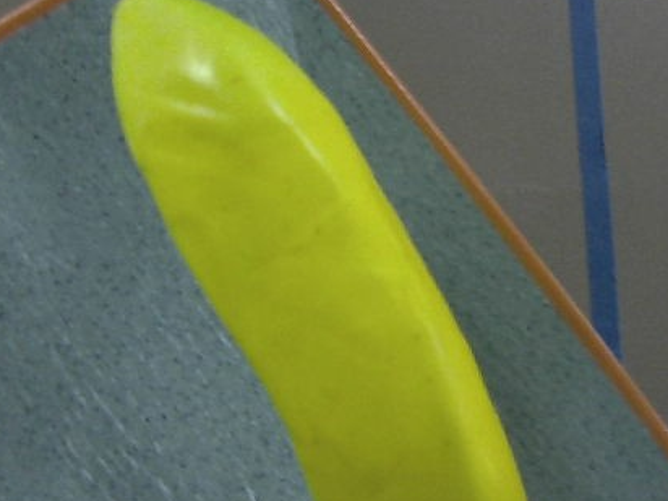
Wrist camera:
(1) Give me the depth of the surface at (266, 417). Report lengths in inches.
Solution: 7.5in.
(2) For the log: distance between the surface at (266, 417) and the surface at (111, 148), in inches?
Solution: 3.0in.
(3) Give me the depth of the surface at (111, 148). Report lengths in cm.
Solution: 18.8cm.
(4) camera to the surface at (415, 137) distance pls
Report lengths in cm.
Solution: 19.3cm.
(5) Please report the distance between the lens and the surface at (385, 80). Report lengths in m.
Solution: 0.192m.
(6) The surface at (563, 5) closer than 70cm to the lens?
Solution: Yes.
